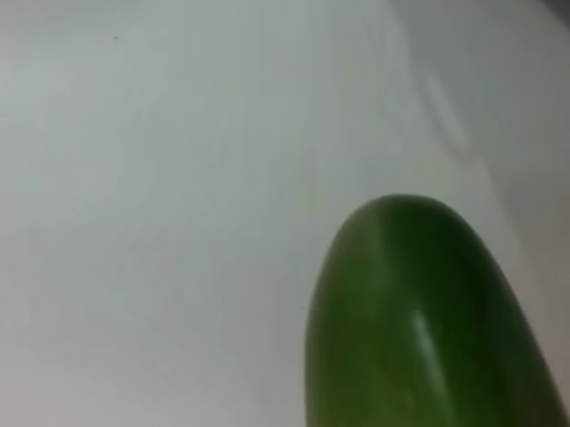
For this image, determine the depth of the point at [43, 77].
(1) 26.0 centimeters
(2) 17.3 centimeters
1

What's the distance from my viewpoint to the point at [440, 104]?
(1) 53.6 centimeters
(2) 112.0 centimeters
(3) 25.6 centimeters
3

From the point at [43, 77], how far is the point at [168, 348]?
(1) 10.1 centimeters
(2) 4.9 centimeters
(3) 7.0 centimeters
3

Check: the point at [77, 188] nearer than 30 centimeters to camera?
(1) Yes
(2) No
1

